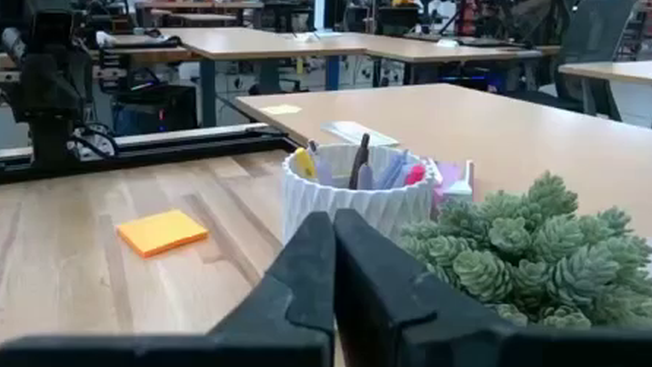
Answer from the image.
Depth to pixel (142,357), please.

3.4 centimeters

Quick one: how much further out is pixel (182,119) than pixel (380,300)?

255.8 centimeters

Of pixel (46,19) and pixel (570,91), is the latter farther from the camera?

yep

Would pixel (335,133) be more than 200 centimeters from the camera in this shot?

nope

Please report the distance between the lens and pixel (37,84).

48.7 centimeters

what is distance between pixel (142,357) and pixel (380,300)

4.0 centimeters

